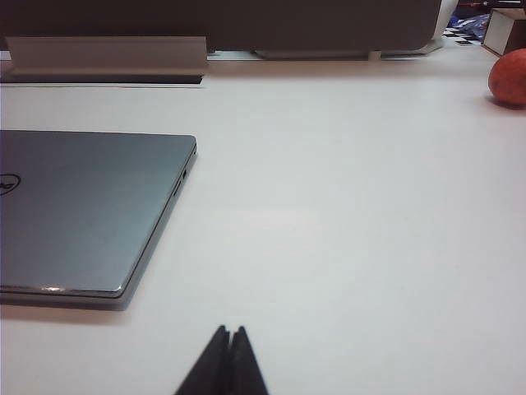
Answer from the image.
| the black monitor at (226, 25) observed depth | 27.1 in |
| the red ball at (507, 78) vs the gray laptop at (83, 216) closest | The gray laptop |
